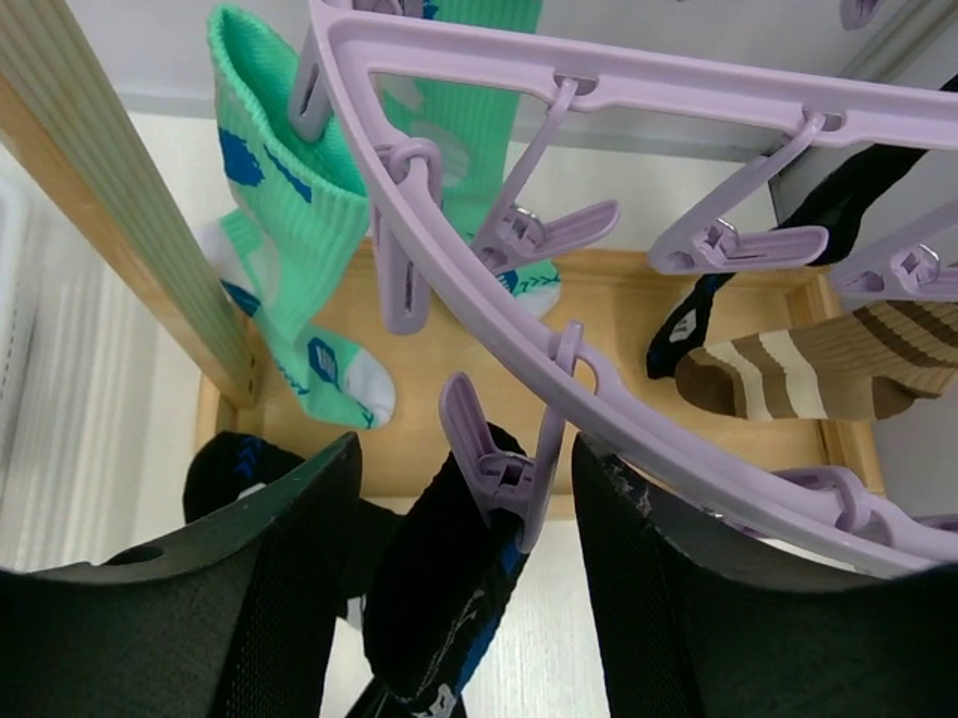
Which of the brown striped sock seen at [750, 382] or the black sock seen at [446, 575] would come nearer the other if slid leftward in the camera's view?
The brown striped sock.
Which way would a fan aimed from the brown striped sock seen at [750, 382] at the black sock seen at [446, 575] push the air, left or right as seen by the camera?
Left.
If a background remover erased everything farther away than the nearer of the black sock seen at [446, 575] and the brown striped sock seen at [750, 382], would the black sock seen at [446, 575] be erased?
No.
Suppose a radar at the camera lens pinged once. Would the echo off the brown striped sock seen at [750, 382] arrive after the echo off the black sock seen at [446, 575]?
Yes.
